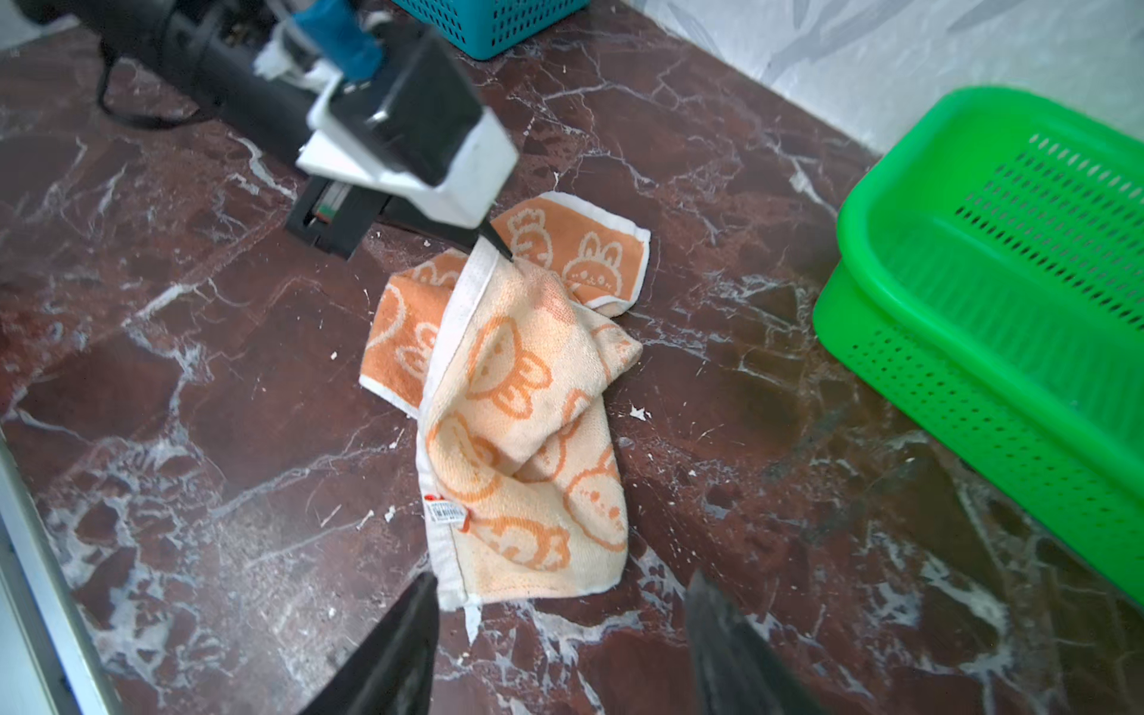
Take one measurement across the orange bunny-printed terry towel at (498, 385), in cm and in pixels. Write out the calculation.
Actual span ≈ 27.3 cm
Opposite edges: (483, 602), (512, 209)
Apparent span = √((512 − 483)² + (602 − 209)²) = 394 px
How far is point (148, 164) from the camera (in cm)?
36.3
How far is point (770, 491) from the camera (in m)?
0.273
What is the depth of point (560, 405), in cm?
24.3
